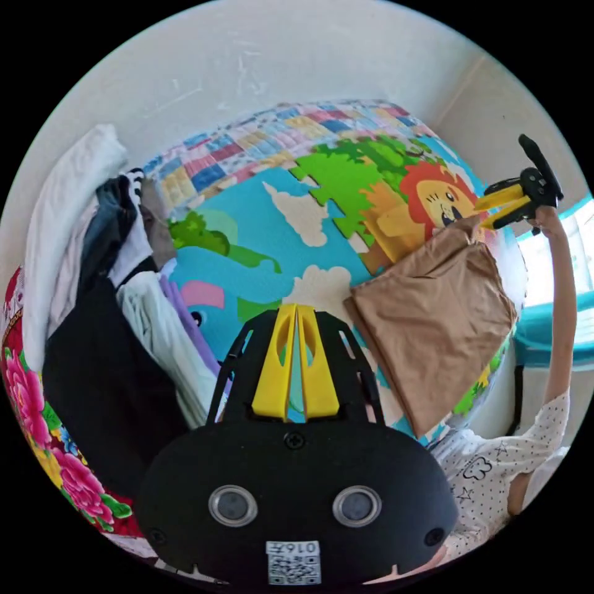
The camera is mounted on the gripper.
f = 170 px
[request] Find the folded brown t-shirt. Give the pixel, then the depth in inches.
[reply] x=434, y=322, 11.3 inches
[request] Locate a cartoon lion and estimate the distance from the camera (inches).
[reply] x=426, y=197, 14.1 inches
[request] Is the spot at pixel x=380, y=283 less than 19 inches away from where the picture was taken? Answer yes or no.
[reply] Yes
[request] The spot at pixel x=329, y=457 is it farther from camera than the spot at pixel x=236, y=262? Answer yes or no.
[reply] No
